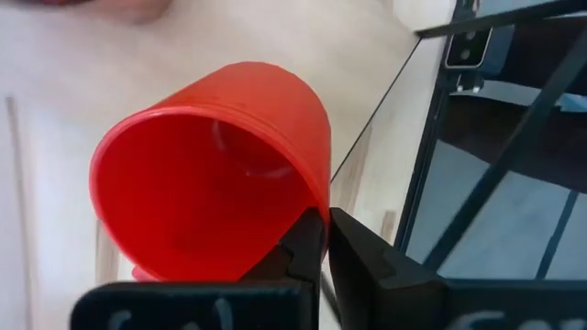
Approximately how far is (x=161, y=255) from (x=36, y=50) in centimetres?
19.7

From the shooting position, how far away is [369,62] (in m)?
0.278

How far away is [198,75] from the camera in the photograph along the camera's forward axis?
0.242m

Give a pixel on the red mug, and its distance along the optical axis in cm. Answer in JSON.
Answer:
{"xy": [212, 174], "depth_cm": 16.5}

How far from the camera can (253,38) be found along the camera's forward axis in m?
0.246

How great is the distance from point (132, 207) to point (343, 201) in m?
0.265

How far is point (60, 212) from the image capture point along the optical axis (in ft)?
0.898

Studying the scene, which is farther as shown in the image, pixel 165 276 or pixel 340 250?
pixel 165 276

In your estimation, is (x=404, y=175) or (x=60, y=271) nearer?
(x=60, y=271)

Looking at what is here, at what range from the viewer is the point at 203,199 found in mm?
154

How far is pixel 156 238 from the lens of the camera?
125mm

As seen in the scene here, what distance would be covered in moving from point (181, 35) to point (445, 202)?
0.375 metres

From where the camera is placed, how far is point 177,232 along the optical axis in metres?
0.134

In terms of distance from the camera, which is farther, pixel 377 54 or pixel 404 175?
pixel 404 175

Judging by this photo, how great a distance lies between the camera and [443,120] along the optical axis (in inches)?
14.36

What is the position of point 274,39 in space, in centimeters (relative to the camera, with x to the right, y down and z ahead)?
(-1.8, -10.8, 25.1)

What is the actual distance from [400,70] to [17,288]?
1.387 ft

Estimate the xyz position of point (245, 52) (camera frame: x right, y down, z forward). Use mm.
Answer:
(-42, -96, 247)
